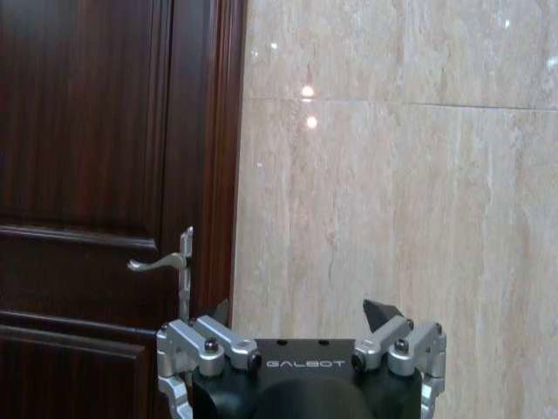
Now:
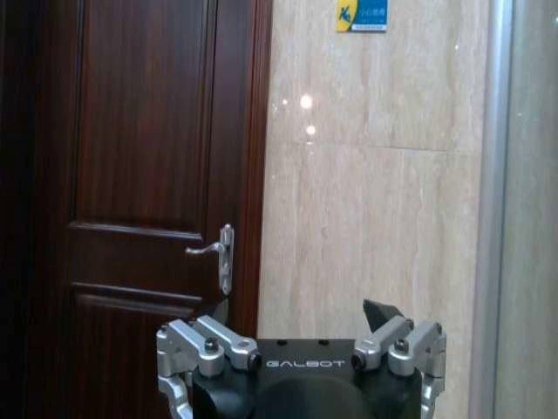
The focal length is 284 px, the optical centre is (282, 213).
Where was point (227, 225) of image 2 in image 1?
[190, 228]
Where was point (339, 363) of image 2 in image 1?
on the gripper
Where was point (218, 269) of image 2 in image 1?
[177, 291]
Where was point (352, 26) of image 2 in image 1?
out of view
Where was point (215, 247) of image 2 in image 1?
[173, 260]
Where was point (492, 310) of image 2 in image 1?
out of view
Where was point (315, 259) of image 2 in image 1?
[318, 283]
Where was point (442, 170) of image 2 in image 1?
[525, 139]
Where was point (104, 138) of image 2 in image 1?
[21, 105]
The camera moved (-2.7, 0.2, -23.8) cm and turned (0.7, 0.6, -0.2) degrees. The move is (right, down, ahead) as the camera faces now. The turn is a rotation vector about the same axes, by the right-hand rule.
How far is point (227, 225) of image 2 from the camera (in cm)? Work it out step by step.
Match in image 1: (190, 228)
Lens distortion: small
With the camera's turn undone = (190, 228) rotated by (-0.7, -0.6, 0.2) degrees = (187, 231)
Disparity in x = 187 - 227 = -40 px
Pixels from centre = 187 - 282 = -95 px
Depth = (focal length · move right - pixels from centre · move ahead) / disparity = (284 · (-2.7) - (-95) · (-23.8)) / (-40) = (-766.8 - 2261) / (-40) = -3027.8 / (-40) = 75.7 cm
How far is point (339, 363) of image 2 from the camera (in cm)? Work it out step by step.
Match in image 1: it moves with the camera, so can't triangulate
Depth ≈ 13.1 cm
